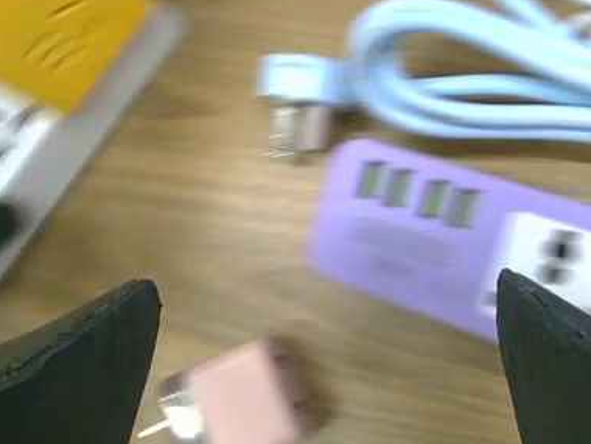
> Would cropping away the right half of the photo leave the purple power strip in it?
no
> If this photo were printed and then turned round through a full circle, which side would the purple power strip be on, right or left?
right
